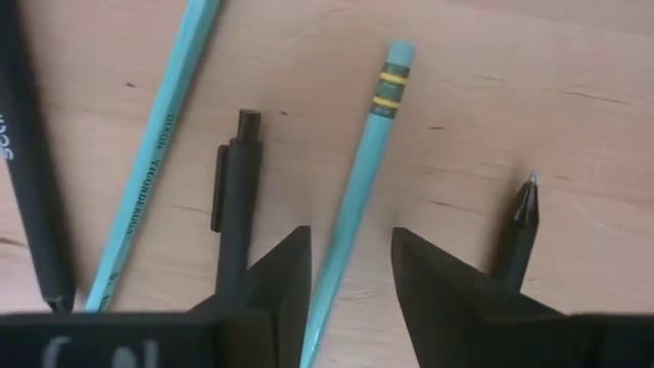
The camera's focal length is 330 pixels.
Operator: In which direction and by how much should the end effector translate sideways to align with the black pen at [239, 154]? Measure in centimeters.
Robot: 3.6 cm to the left
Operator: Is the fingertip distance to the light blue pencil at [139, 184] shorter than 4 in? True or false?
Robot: true
